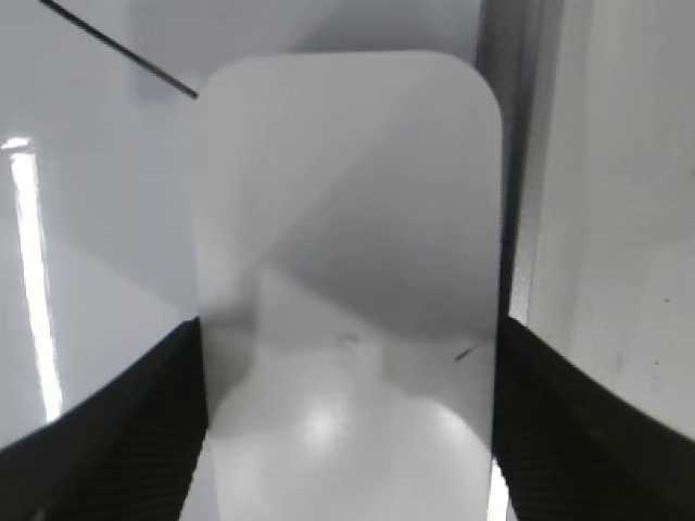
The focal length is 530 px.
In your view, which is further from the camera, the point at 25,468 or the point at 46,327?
the point at 46,327

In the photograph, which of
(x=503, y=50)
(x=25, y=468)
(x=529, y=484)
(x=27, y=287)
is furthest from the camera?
(x=27, y=287)

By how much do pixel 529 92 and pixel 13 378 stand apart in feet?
0.53

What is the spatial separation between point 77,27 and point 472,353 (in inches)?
4.70

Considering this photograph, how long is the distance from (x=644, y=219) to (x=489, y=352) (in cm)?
6.3

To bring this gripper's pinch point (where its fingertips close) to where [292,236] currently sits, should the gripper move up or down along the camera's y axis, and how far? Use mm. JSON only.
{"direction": "up", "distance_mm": 26}

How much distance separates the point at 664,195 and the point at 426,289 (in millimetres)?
75

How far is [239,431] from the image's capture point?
0.11 metres

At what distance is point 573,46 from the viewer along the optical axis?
129mm

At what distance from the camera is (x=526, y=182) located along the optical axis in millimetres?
136

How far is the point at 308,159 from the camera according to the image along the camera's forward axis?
10.3 cm

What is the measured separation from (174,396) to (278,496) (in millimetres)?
39

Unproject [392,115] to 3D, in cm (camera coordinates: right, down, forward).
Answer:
(0.8, -2.4, 10.1)

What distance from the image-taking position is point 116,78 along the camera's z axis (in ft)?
0.43

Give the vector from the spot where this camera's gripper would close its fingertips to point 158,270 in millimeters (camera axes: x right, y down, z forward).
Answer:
(-51, -17, 24)

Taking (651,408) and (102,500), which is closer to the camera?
(102,500)

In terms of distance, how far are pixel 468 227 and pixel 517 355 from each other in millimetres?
26

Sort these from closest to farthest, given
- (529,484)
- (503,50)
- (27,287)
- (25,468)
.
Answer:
1. (25,468)
2. (529,484)
3. (503,50)
4. (27,287)

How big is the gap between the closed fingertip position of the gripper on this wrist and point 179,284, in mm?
53

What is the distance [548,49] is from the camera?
127mm

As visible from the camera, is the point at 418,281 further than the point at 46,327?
No

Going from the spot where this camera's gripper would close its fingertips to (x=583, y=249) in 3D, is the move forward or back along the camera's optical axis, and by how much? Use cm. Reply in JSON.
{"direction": "forward", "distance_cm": 2.1}

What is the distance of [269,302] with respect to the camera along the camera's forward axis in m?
0.11

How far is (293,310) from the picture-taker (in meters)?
0.11

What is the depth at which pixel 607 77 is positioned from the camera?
0.13 meters

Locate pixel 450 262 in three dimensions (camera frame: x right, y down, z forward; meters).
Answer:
(0.020, 0.004, 0.105)

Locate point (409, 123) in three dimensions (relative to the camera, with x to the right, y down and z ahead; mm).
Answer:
(11, -22, 101)
